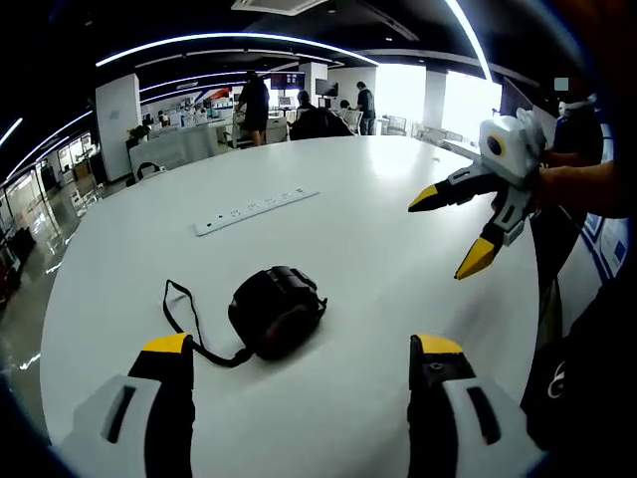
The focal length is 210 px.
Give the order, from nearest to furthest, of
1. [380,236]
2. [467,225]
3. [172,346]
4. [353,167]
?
1. [172,346]
2. [380,236]
3. [467,225]
4. [353,167]

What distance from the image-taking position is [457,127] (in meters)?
3.60

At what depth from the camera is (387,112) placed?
4.75 meters

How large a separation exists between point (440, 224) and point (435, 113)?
544.9 centimetres

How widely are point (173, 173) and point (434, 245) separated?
88.9cm

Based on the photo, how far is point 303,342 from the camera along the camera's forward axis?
211 mm

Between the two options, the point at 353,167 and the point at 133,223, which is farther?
the point at 353,167

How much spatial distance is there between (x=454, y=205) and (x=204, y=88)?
698.7cm

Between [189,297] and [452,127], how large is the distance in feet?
18.85

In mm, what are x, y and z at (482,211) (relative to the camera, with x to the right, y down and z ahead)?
(548, -89, 496)

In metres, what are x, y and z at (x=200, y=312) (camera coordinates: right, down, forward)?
(-0.140, 0.093, 0.232)

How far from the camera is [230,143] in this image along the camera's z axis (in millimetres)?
2938

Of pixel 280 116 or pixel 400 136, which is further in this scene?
pixel 280 116

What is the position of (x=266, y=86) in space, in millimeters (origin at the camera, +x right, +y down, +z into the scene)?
(-577, -2023, 2183)

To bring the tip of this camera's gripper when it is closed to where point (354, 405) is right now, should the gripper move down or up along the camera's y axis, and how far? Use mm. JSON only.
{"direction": "down", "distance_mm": 102}

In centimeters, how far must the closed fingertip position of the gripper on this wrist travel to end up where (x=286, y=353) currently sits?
10.9

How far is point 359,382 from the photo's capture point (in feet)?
0.56

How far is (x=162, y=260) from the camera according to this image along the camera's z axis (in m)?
0.30

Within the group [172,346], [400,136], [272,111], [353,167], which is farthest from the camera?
[272,111]

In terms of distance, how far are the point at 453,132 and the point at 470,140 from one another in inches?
18.71

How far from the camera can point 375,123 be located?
12.824 feet

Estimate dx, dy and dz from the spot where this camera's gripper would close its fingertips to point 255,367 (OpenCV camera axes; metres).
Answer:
(-0.060, 0.075, 0.068)

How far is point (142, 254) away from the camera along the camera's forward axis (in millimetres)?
309

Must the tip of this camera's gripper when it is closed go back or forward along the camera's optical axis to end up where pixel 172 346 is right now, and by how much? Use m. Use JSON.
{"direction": "back", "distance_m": 0.042}

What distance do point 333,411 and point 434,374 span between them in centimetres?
14.0

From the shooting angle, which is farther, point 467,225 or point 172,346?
point 467,225

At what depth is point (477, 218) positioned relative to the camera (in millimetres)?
452
